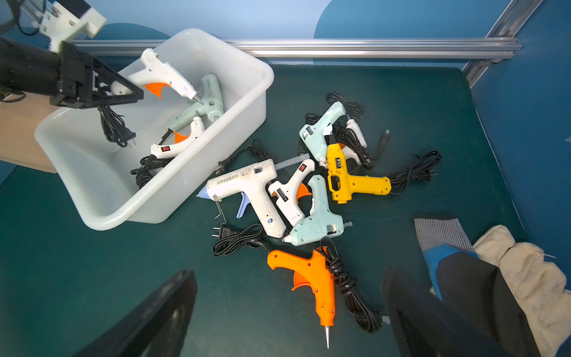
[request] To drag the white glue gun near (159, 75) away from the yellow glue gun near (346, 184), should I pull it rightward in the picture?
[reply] no
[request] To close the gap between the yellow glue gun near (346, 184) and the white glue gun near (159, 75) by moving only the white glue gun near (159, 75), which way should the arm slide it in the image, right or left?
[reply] right
